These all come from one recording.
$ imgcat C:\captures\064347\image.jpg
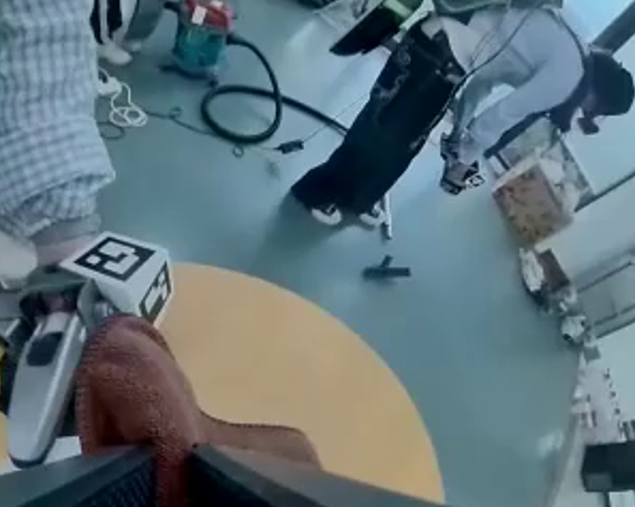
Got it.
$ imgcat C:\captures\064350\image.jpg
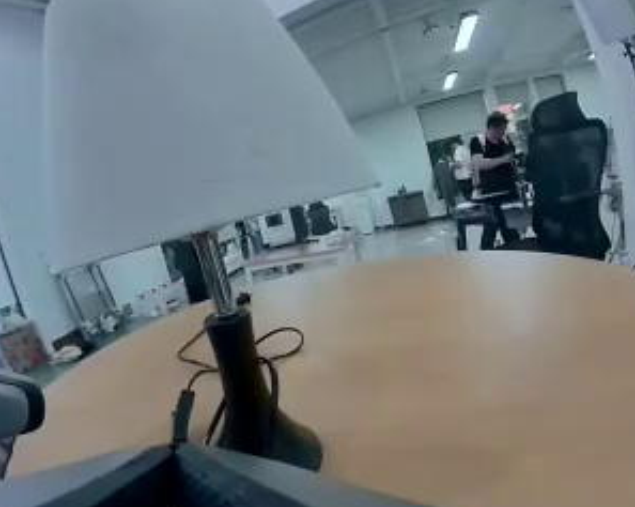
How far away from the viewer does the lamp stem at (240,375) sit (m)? approximately 0.23m
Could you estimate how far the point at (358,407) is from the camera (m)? approximately 0.31m
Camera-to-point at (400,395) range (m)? approximately 0.32m
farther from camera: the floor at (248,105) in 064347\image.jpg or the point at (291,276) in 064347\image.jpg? the floor at (248,105) in 064347\image.jpg
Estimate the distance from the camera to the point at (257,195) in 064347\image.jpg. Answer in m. approximately 1.62m
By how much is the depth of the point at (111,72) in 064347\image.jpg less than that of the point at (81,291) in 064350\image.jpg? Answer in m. 1.59m
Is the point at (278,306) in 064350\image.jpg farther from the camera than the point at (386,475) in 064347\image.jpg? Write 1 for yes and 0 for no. 1
